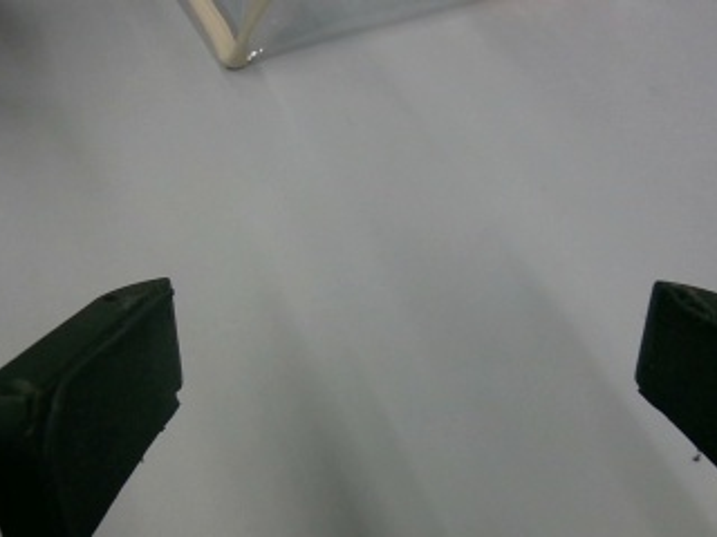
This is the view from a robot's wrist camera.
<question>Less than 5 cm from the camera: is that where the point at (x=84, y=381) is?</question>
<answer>no</answer>
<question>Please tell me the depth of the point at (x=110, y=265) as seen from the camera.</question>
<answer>18.0 cm</answer>
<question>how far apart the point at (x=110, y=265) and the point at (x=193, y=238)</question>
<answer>3.1 cm</answer>
